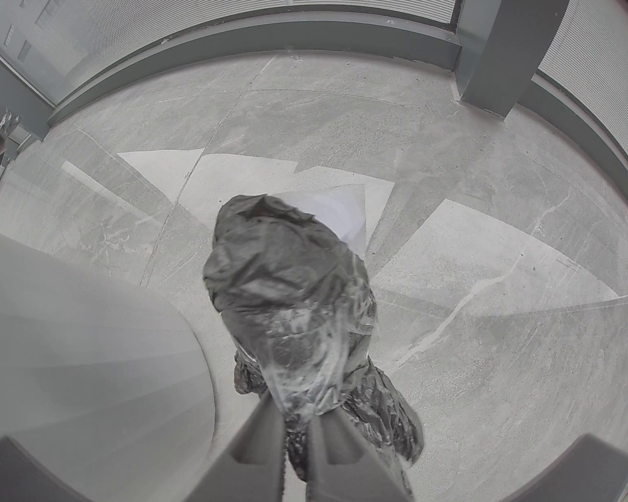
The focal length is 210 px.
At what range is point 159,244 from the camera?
0.166 m

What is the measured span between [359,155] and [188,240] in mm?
164

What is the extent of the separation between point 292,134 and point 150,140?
0.194 meters

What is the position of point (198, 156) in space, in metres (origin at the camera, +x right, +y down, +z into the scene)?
(-0.116, -0.100, 0.189)

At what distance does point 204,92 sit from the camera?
0.733ft

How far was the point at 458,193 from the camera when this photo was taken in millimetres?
157

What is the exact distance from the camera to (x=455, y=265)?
0.142 metres

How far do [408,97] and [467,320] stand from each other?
0.224 m

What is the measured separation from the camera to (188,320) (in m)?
0.144

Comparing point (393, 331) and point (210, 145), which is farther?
point (210, 145)

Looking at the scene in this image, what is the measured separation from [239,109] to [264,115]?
1.48 inches

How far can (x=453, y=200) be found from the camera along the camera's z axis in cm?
15.6

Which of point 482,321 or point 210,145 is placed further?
point 210,145

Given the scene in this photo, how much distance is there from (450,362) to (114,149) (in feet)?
1.554

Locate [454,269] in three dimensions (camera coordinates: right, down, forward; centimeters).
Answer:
(10.5, 1.2, 14.1)

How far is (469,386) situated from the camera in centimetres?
11.6

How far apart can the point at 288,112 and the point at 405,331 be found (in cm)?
22.2

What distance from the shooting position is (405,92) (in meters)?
0.192

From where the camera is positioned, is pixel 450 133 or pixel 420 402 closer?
pixel 420 402

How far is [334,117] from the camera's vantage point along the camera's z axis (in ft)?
0.613

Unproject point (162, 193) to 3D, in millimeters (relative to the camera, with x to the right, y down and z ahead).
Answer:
(-154, -63, 182)
